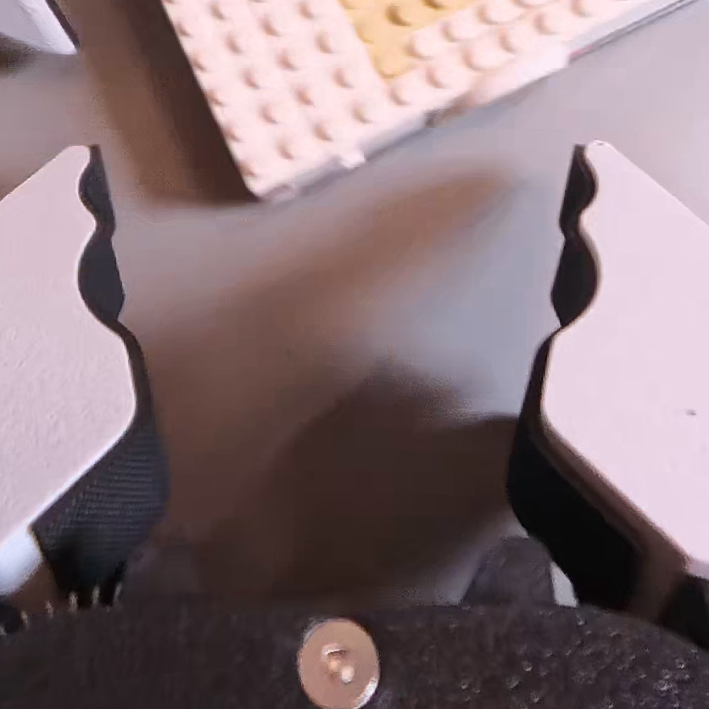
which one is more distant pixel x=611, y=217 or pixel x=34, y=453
pixel x=611, y=217
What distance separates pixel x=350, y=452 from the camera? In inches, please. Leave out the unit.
6
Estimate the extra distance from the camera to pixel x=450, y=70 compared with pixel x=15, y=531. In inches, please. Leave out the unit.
2
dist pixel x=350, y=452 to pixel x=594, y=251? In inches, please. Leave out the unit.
3
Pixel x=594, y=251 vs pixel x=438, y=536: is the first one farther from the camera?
no
